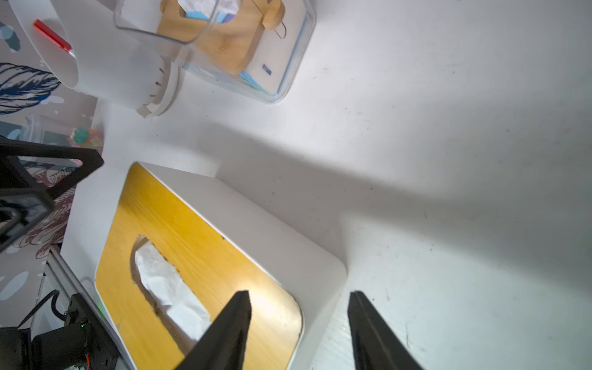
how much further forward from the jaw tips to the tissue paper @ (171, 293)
about 4.6 centimeters

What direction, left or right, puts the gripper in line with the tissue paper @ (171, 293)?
left

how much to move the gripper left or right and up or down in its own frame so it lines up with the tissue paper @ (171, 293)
left: 9.9 centimeters; down: 5.7 centimeters

